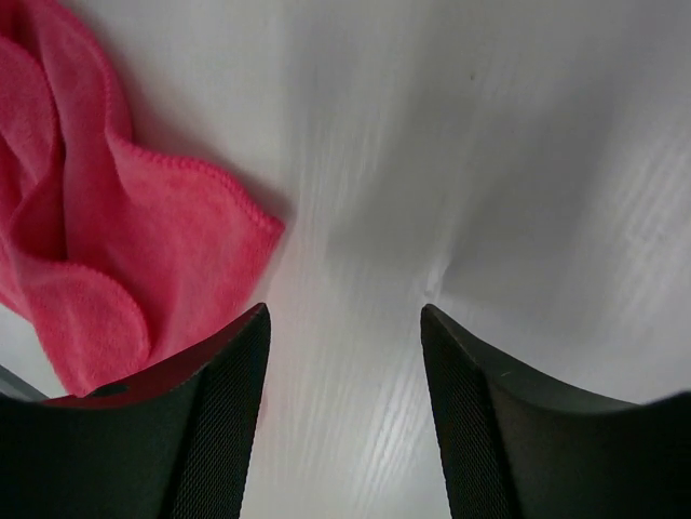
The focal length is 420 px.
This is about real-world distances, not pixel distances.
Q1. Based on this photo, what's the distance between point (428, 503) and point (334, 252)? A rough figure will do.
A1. 14 cm.

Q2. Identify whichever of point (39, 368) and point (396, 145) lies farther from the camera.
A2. Point (39, 368).

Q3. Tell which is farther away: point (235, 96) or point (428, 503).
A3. Point (428, 503).

